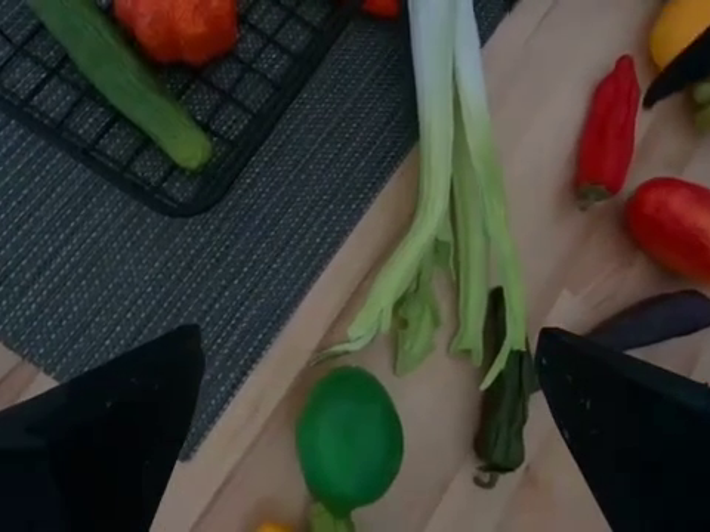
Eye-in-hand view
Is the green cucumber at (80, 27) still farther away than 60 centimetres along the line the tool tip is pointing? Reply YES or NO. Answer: NO
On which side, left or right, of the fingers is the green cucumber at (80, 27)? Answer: left
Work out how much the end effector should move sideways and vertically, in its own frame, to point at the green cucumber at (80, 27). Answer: left: 16.9 centimetres, up: 9.7 centimetres
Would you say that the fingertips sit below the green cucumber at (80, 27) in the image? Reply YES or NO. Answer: YES
